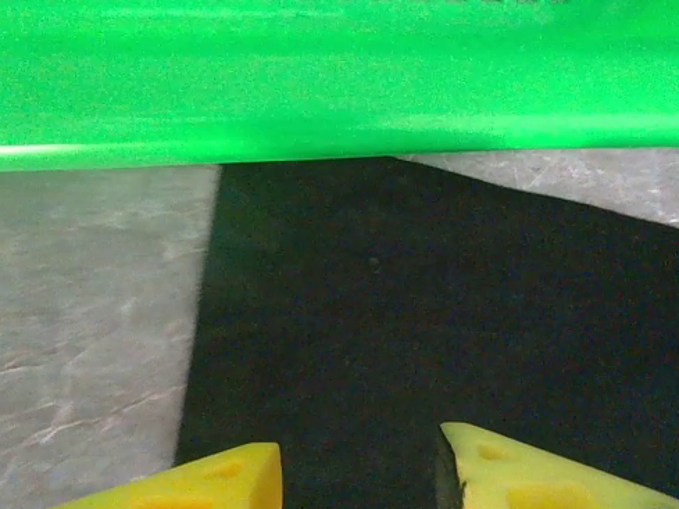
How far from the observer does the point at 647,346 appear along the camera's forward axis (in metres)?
0.194

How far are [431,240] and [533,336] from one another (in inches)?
2.00

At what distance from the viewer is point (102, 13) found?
0.155 meters

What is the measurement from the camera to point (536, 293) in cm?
18.6

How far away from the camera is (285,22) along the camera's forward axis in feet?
0.533

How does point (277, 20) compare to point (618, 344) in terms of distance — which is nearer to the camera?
point (277, 20)

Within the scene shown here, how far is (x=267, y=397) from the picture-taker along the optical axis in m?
0.181

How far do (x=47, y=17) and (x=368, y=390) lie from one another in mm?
149

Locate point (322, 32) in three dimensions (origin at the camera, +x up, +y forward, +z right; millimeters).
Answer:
(67, 164, -5)

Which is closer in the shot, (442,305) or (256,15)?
(256,15)

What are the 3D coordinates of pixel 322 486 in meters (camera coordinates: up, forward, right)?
(-0.080, 0.188, -0.006)

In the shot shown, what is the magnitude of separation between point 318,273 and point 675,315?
13.0cm

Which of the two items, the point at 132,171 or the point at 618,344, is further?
the point at 618,344

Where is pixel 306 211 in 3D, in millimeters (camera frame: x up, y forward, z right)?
(14, 173, -10)

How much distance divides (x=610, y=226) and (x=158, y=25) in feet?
0.521

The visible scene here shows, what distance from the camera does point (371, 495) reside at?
191mm

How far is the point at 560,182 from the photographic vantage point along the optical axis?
183 mm

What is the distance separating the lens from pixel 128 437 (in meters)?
0.178

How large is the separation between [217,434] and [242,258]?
0.060 m

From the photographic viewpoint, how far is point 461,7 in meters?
0.167

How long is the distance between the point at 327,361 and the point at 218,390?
0.036 metres
